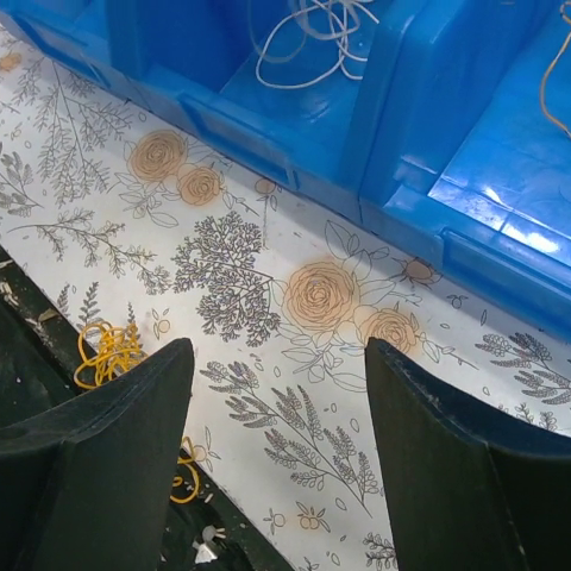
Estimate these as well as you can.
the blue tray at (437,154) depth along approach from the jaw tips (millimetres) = 115
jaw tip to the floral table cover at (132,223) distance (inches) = 7
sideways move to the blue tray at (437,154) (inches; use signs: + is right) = 3
